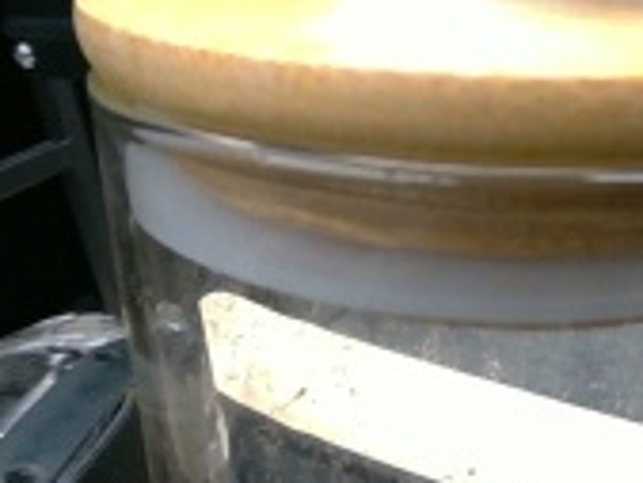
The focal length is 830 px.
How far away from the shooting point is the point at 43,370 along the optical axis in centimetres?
21.4

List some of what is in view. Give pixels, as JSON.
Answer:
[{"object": "flat wooden lid", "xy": [530, 39]}, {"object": "star anise jar", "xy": [523, 443]}]

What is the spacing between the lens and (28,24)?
0.301 m

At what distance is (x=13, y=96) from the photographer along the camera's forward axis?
93.1 centimetres

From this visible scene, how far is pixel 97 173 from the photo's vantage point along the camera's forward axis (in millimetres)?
336
